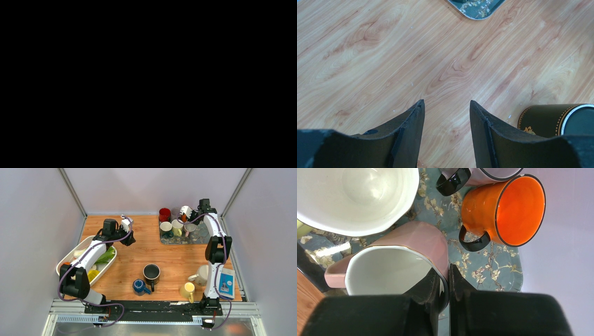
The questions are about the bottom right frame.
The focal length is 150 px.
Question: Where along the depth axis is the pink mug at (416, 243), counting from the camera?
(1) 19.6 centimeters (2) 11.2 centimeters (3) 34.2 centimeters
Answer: (2)

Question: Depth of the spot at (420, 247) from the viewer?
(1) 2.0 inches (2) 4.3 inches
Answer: (2)

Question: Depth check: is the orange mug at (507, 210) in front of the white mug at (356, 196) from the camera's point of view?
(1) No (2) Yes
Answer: (1)

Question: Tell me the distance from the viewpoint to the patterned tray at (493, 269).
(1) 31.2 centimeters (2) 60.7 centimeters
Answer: (1)

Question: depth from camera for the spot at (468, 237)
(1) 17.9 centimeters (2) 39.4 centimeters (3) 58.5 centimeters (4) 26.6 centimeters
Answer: (4)

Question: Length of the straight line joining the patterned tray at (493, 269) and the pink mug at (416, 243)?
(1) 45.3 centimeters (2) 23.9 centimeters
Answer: (2)

